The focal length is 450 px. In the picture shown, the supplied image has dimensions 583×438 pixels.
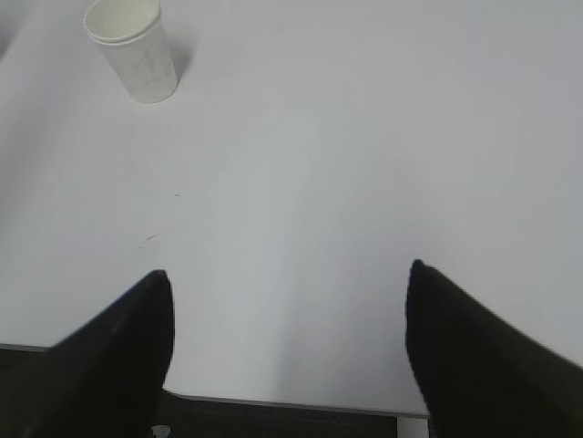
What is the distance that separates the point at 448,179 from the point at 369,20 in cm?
24.1

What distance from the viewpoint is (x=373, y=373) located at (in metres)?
0.31

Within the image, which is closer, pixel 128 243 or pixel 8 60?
pixel 128 243

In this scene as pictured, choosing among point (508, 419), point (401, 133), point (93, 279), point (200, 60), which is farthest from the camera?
point (200, 60)

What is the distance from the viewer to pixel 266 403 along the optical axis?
308 mm

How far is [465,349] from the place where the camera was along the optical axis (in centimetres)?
8.9

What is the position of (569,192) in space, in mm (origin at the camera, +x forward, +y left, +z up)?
(388, -237, 8)

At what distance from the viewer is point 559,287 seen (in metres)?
0.34

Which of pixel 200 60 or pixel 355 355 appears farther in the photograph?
pixel 200 60

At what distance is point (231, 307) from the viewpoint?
1.132ft

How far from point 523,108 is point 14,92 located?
1.754 feet

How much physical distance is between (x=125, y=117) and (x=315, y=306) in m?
0.28

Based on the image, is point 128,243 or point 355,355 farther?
point 128,243

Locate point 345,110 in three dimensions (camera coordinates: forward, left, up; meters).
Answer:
(0.455, -0.053, 0.093)

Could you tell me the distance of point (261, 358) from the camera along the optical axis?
0.32m

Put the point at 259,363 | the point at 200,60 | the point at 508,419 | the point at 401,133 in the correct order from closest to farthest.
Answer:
the point at 508,419 → the point at 259,363 → the point at 401,133 → the point at 200,60

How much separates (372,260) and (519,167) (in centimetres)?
16.6

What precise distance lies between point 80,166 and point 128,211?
7.7cm

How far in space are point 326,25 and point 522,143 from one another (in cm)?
26.0

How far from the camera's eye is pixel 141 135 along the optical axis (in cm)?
44.9

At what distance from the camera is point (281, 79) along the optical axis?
0.48 meters

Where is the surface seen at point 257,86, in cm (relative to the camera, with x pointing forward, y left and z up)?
(48.1, 3.9, 12.5)

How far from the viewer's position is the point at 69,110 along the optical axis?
0.47 m
